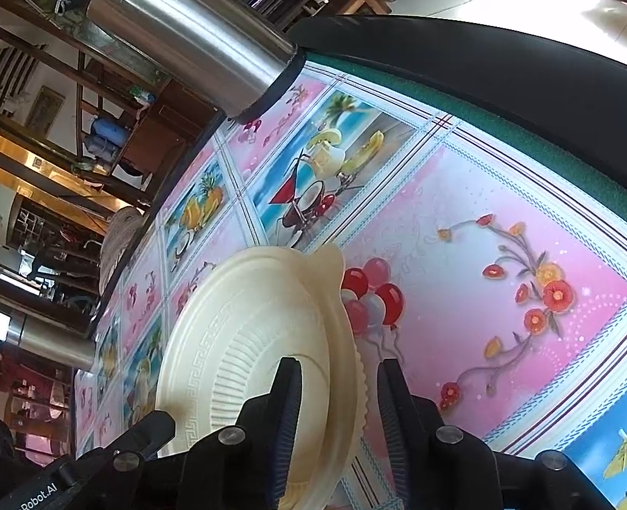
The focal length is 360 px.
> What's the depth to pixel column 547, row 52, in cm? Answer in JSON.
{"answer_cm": 14.7}
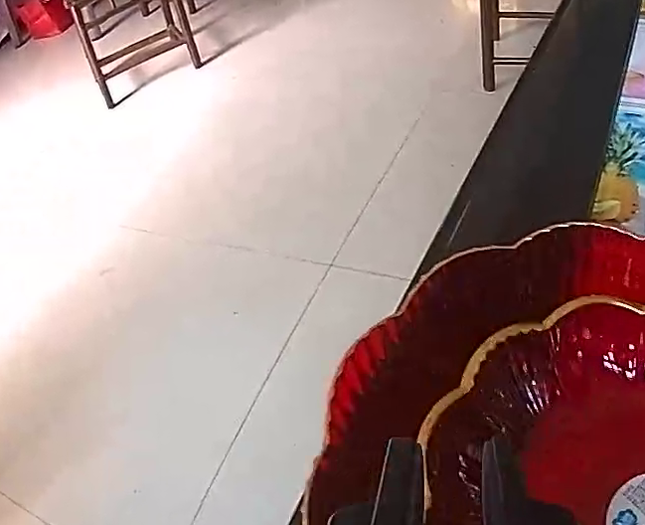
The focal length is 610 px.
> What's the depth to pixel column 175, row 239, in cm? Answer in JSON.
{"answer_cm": 161.0}
